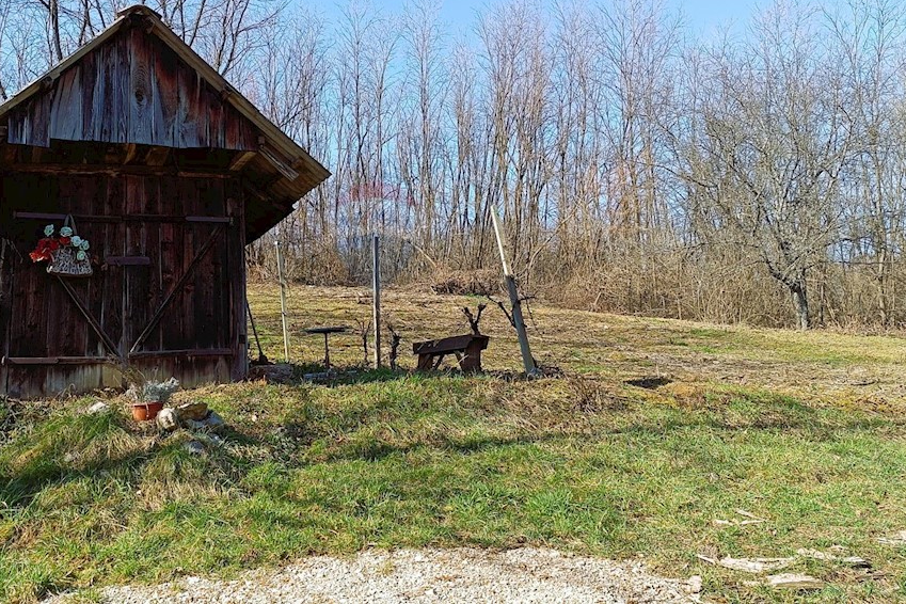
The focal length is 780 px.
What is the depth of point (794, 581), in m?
4.199
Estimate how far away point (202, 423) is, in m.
6.785
